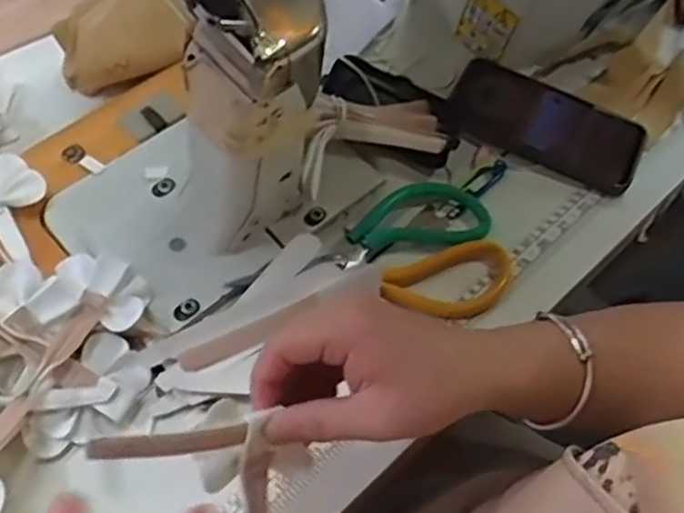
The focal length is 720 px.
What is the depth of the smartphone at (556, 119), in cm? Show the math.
Opposite edges: (452, 90), (637, 163)
True span across the line of sight ≈ 16.2 cm
Span in the image = sqrt((637 - 452)^2 + (163 - 90)^2) = 199 px
Depth = focal length * true span / span in the image = 720 * 16.2 / 199 = 58.6 cm
